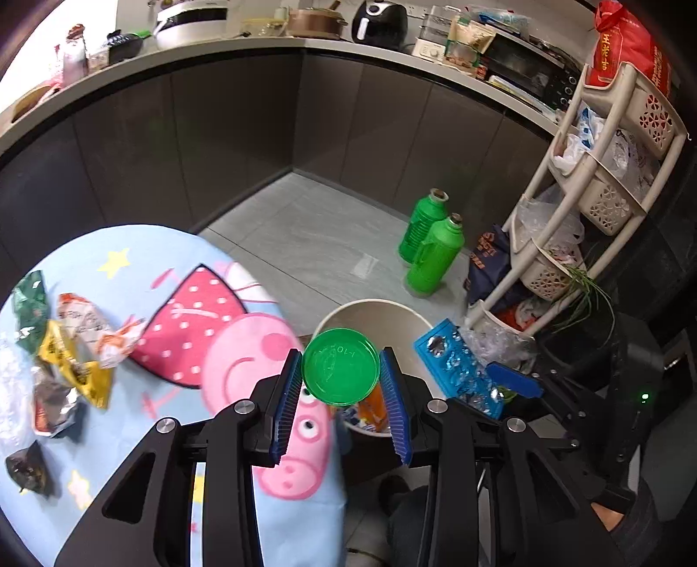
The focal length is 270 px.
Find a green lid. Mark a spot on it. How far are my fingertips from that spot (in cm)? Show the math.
Where the fingertips would meet: pixel (341, 363), depth: about 13.1 cm
Green lid: pixel (340, 361), depth: about 12.2 cm
Ahead = object depth - fingertip depth = 12.2 - 13.1 = -0.9 cm
Right of the fingertips: about -0.1 cm
Down from the fingertips: about -0.3 cm
Distance = sqrt(ahead^2 + right^2 + down^2) = sqrt((-0.9)^2 + (-0.1)^2 + (-0.3)^2) = 1.0 cm
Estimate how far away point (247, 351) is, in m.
0.214
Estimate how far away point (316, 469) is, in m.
0.169
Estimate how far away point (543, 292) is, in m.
0.607
